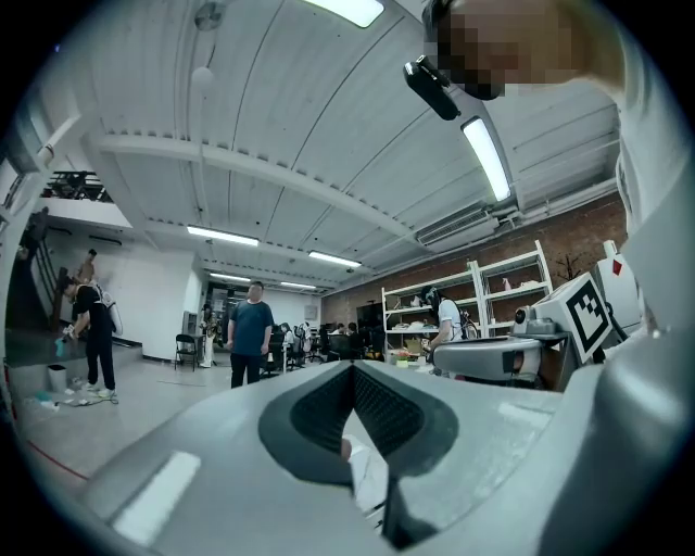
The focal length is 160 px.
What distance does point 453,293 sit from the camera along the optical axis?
9.899 feet

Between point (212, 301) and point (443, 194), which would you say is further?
point (212, 301)

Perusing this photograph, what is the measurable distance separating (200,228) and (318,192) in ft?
6.39

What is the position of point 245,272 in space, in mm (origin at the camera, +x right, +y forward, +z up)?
(-3215, 4640, 217)

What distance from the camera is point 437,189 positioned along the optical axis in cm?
198.6

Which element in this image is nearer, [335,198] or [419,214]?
[335,198]

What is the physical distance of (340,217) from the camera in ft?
8.87

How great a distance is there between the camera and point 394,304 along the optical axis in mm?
4025

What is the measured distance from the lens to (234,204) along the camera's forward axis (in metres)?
2.16

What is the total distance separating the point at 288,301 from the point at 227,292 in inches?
84.38

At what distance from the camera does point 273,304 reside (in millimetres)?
4925

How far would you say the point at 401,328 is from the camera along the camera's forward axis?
11.006ft

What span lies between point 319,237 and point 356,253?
3.912 feet

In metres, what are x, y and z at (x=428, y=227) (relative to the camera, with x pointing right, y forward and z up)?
(1.516, 2.859, 0.980)

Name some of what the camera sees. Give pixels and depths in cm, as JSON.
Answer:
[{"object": "dark shirt", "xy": [251, 341], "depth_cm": 176.8}]

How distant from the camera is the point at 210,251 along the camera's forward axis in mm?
3503

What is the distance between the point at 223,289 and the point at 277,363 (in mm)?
3640

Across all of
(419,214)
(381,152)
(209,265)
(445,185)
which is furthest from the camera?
(209,265)
